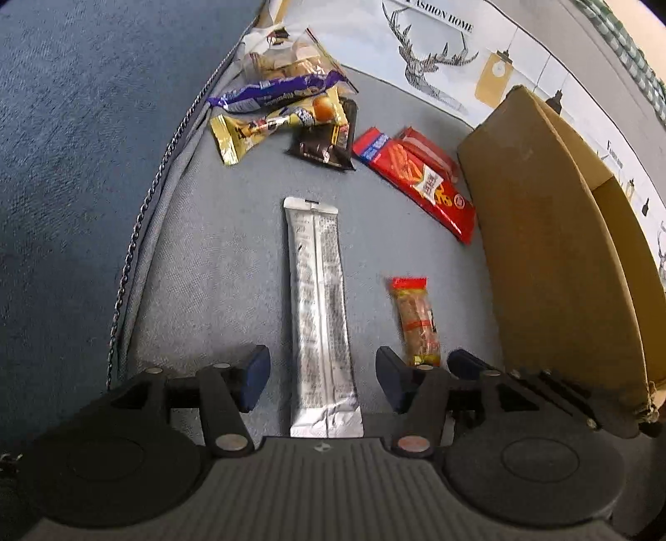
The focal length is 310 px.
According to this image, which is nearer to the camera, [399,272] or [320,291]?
[320,291]

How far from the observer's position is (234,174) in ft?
0.71

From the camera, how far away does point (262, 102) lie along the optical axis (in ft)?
0.78

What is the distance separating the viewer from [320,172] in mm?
248

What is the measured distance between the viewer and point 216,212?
19.5 centimetres

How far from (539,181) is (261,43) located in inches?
14.37

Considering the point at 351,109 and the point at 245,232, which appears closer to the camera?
the point at 245,232

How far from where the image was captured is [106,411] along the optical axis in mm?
60

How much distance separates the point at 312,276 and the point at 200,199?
93mm

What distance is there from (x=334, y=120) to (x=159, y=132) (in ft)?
0.52

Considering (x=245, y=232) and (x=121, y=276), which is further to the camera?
(x=245, y=232)

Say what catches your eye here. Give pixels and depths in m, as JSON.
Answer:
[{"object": "long silver snack stick", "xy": [319, 316], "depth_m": 0.186}]

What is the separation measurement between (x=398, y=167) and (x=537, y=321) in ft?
0.62

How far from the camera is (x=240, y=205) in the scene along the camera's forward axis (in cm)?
20.6

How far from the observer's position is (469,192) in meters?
0.32

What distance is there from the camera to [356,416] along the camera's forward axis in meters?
0.17

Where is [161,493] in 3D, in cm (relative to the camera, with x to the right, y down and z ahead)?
(-3.0, 3.9, 4.1)

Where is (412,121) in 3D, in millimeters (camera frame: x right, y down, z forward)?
(110, -199, 342)
